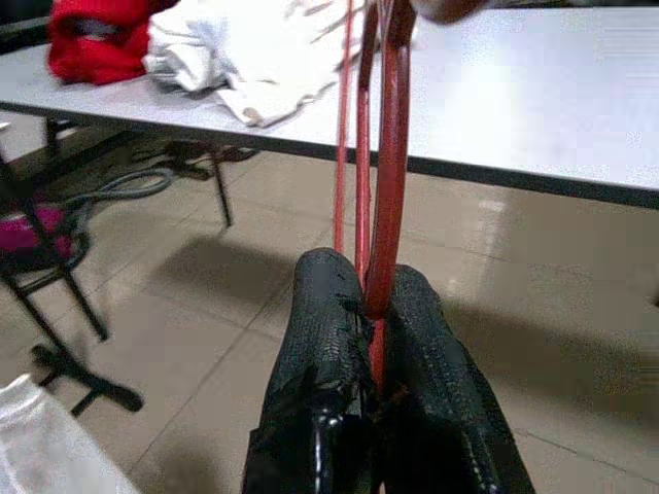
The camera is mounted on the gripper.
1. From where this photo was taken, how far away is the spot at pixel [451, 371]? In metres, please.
0.062 metres
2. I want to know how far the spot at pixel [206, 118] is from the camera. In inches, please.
17.3 inches
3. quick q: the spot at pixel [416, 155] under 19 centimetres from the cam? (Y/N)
N
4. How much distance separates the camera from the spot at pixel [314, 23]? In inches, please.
20.3 inches
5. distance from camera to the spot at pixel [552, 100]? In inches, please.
16.0 inches
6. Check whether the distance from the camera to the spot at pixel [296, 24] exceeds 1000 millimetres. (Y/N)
N
